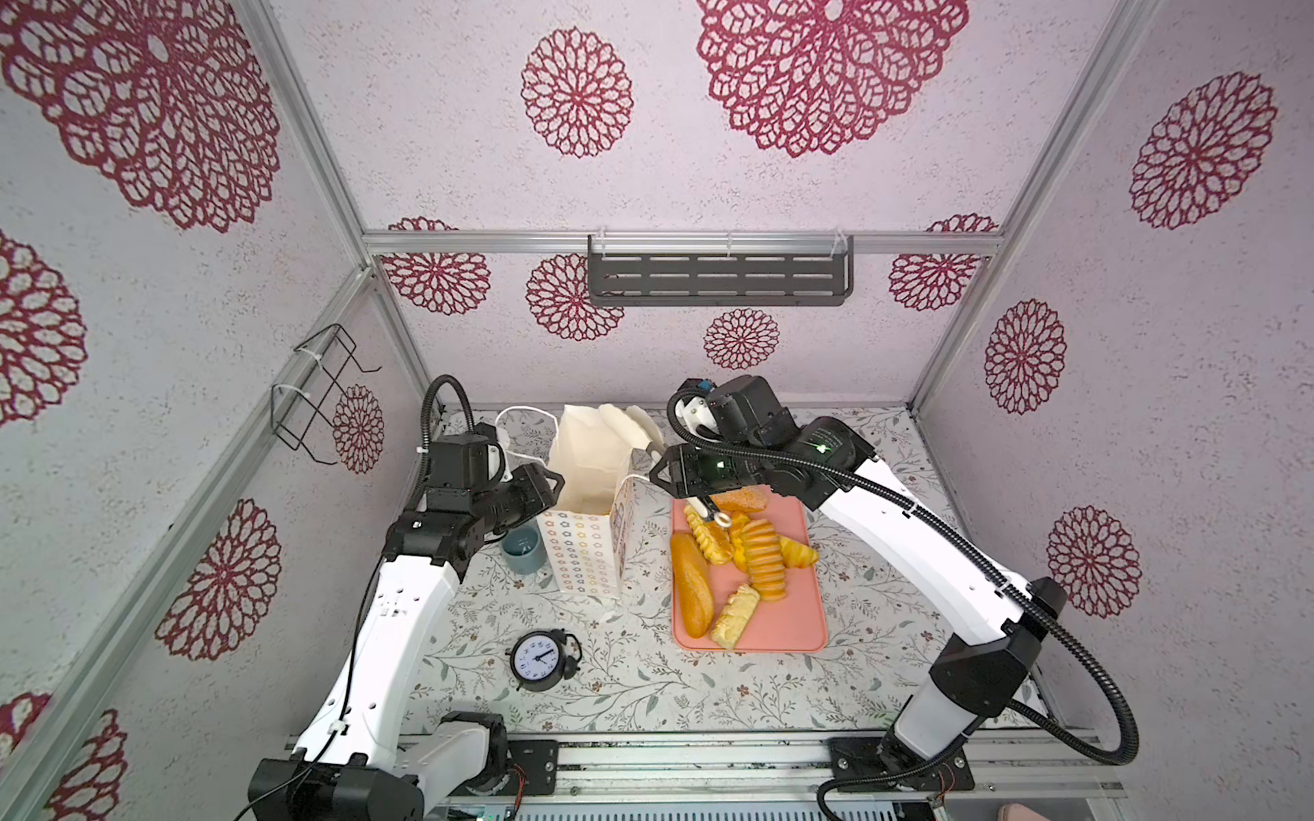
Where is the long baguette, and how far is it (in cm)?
(694, 576), 89.8 cm
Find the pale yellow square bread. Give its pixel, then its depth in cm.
(732, 622), 84.1 cm
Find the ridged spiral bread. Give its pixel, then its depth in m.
(768, 577), 0.909 m
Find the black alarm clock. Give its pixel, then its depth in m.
(542, 660), 0.832 m
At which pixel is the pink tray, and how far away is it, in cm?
(794, 623), 89.3 cm
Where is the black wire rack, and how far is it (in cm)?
(299, 395), 75.7 cm
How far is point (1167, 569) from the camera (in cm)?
67.6
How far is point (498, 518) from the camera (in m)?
0.632
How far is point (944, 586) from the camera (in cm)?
45.1
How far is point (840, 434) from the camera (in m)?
0.494
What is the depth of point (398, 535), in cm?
51.6
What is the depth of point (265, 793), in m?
0.371
